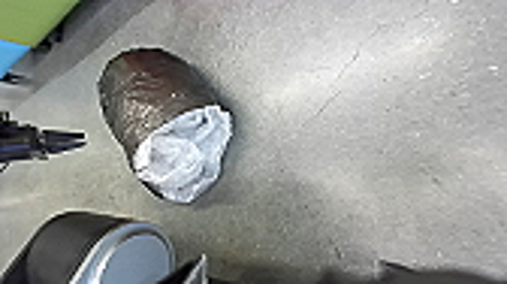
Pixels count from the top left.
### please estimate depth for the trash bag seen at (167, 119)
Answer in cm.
53.9 cm

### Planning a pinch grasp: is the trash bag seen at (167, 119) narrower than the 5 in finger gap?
nope

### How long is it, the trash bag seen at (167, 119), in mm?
372 mm

